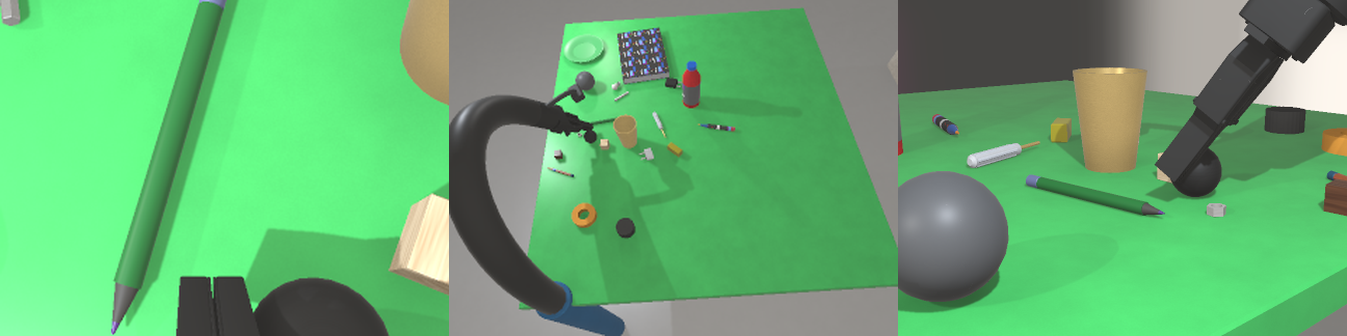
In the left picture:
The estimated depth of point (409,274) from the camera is 0.173 metres.
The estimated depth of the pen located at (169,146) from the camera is 0.190 metres.
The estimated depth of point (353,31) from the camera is 0.206 metres.
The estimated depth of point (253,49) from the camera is 0.208 metres.
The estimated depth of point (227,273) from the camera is 0.188 metres.
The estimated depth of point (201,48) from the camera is 0.199 metres.
